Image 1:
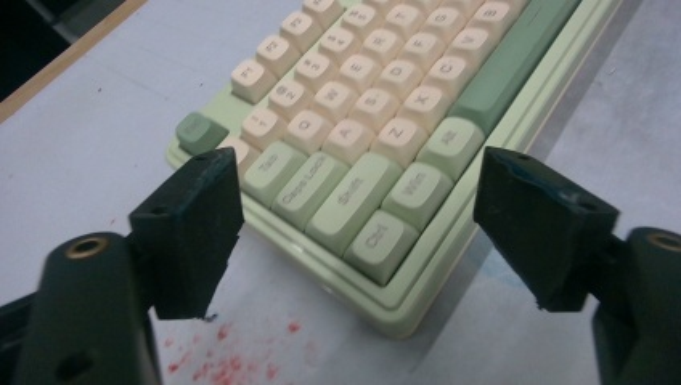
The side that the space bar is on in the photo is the right.
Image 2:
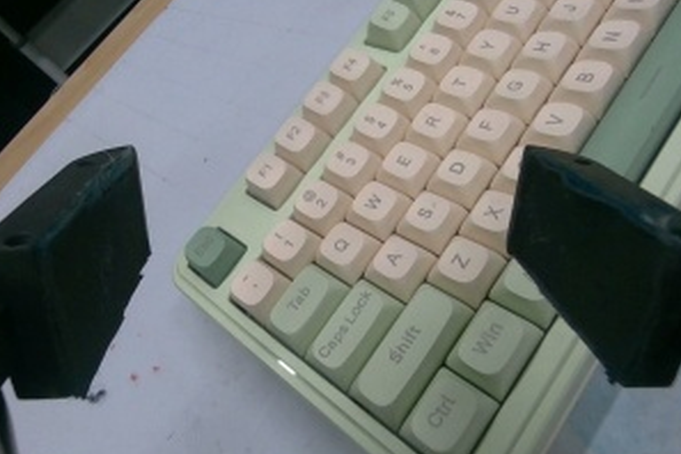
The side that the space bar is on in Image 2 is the right.
